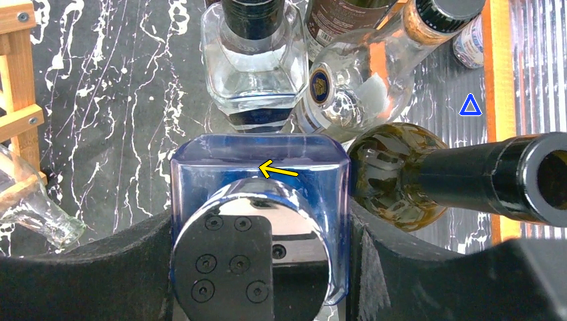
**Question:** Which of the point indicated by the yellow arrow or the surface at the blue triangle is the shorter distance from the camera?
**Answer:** the point indicated by the yellow arrow

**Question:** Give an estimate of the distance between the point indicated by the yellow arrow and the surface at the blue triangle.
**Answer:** 396 mm

